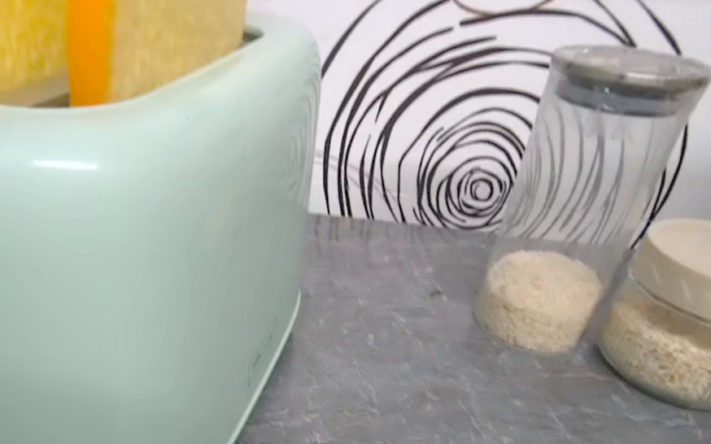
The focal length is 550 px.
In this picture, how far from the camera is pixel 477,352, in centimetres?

35.5

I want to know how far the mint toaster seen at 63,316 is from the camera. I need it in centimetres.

13.0

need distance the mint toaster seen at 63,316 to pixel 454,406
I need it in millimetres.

231

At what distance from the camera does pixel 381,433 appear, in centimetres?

28.1

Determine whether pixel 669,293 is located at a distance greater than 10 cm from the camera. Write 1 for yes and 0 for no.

1

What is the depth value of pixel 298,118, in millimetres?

251

